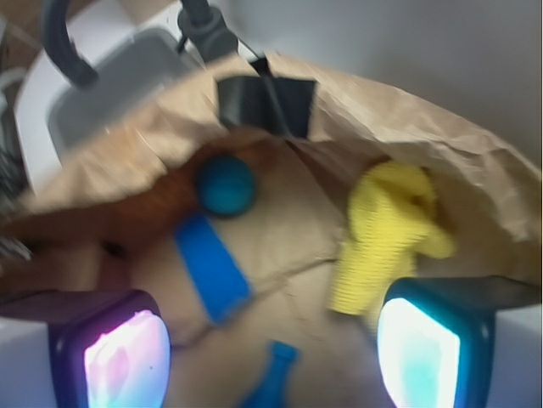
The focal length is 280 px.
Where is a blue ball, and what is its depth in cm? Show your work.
Position in the image: (226, 185)
Edges: (226, 155), (226, 217)
Apparent span = 217 - 155 = 62 px
Real span ≈ 4.0 cm
Depth = focal length · real span / apparent span = 280 · 4.0 / 62 = 18.1 cm
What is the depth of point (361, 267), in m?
0.129
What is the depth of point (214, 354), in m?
0.171
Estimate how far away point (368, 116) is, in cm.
9.6
